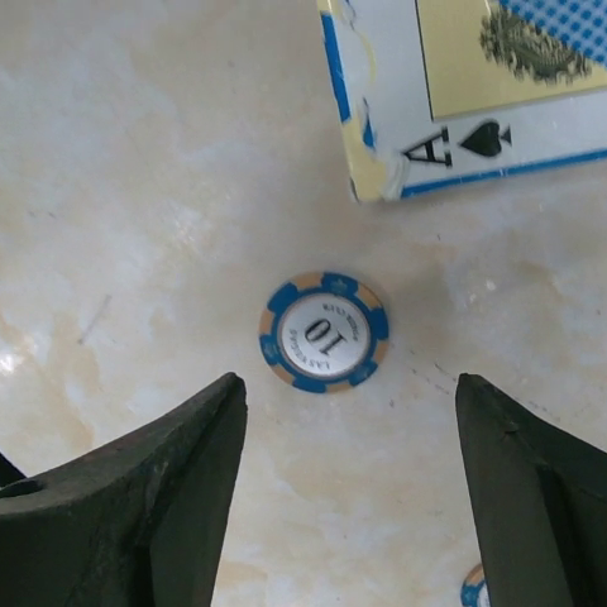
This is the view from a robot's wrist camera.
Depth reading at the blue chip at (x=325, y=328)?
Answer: 16.9cm.
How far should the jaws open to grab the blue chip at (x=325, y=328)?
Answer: 4.0cm.
